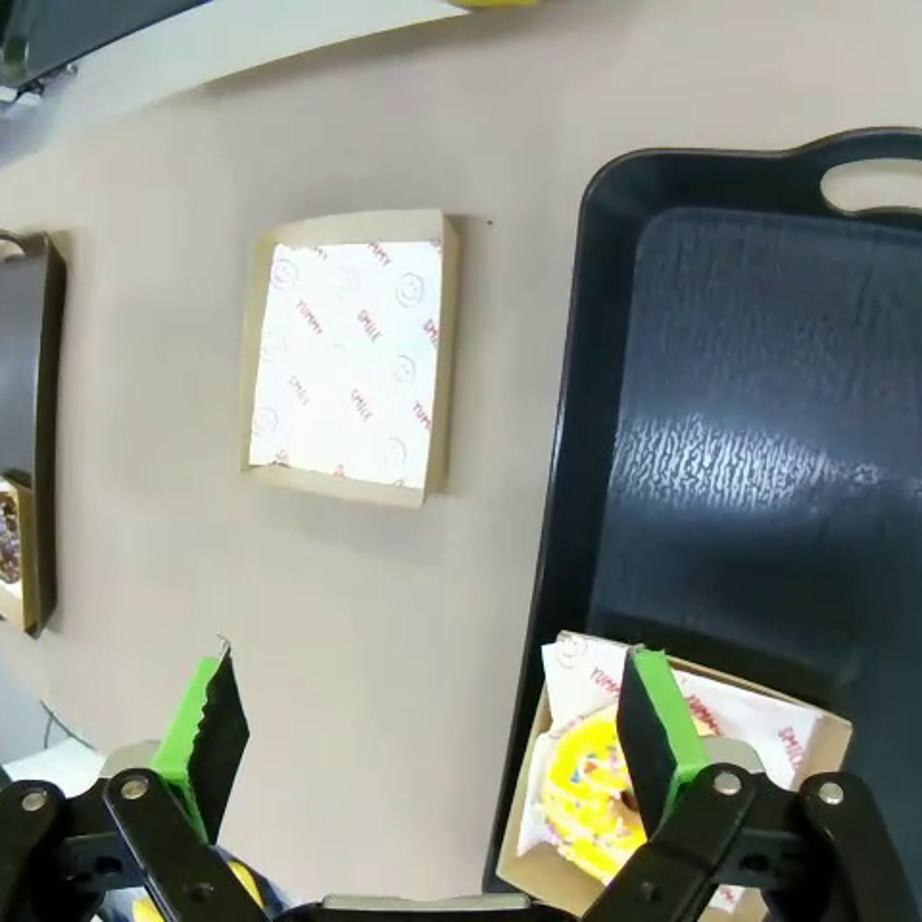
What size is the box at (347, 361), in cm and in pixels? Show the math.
Physical size ~ 15.6 cm
Edges: (339, 496), (357, 214)
Size in the image = sqrt((357 - 339)**2 + (496 - 214)**2) = 283 px
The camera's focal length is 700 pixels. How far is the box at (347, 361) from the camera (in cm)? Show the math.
Depth = focal length * physical size / size in the image = 700 * 15.6 / 283 = 38.6 cm
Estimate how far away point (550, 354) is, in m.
0.320
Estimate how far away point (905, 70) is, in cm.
21.0
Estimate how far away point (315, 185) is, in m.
0.391
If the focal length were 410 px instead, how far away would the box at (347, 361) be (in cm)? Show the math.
Depth = focal length * physical size / size in the image = 410 * 15.6 / 283 = 22.6 cm
